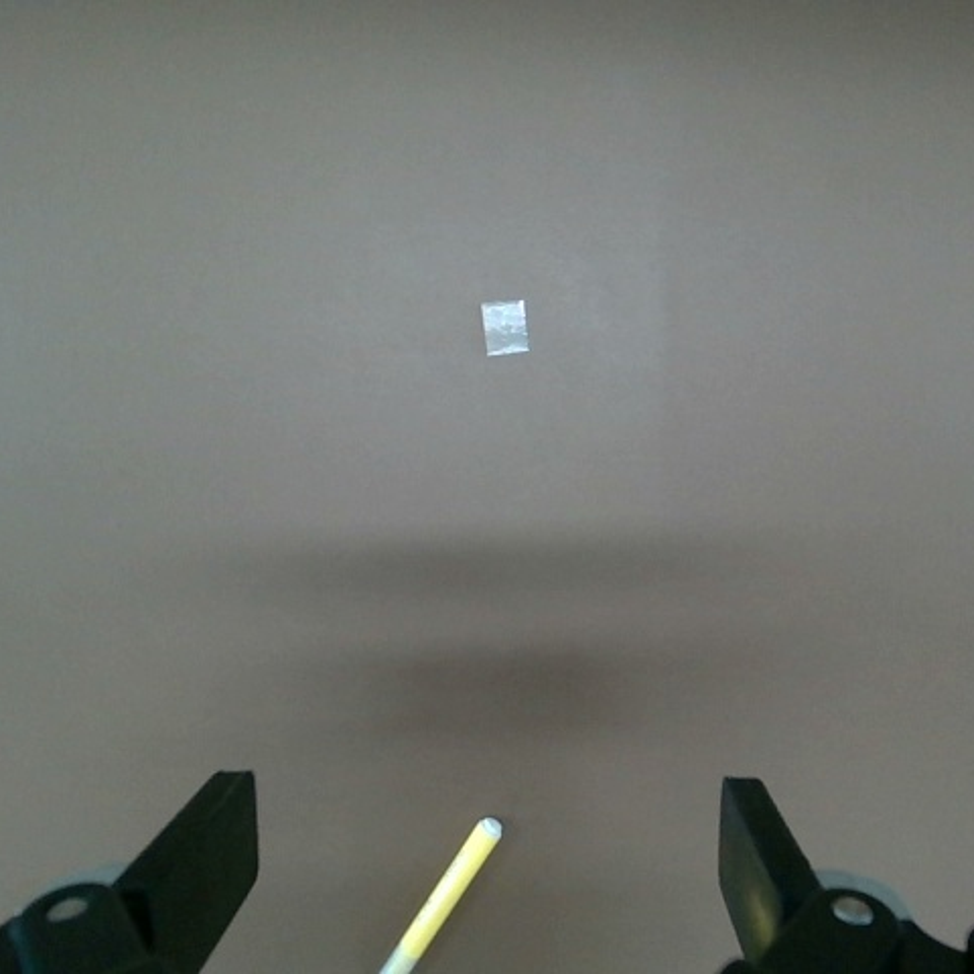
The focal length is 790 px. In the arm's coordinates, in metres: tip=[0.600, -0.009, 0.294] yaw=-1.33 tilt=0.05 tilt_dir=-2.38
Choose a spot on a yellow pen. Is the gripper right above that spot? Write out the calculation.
Yellow pen: pixel (437, 910)
Spot straight below the gripper: (511, 536)
Error right in the image ≈ -0.050 m
Error up in the image ≈ -0.226 m
Image right, in the arm's axes = (cos(yaw), sin(yaw)) = (cos(-1.33), sin(-1.33)) = (0.238, -0.971)
Image up, in the arm's axes = (-sin(yaw), cos(yaw)) = (0.971, 0.238)
Move = error right × image right + error up × image up = -0.050 × (0.238, -0.971) + (-0.226) × (0.971, 0.238) = (-0.231, -0.005) m
New position = tip + move = (0.600, -0.009) + (-0.231, -0.005) = (0.369, -0.014) m
Length of the move = √((-0.231)² + (-0.005)²) = 0.231 m
Lined up (within 0.02 m)? 0.231 ≥ 0.02, so no
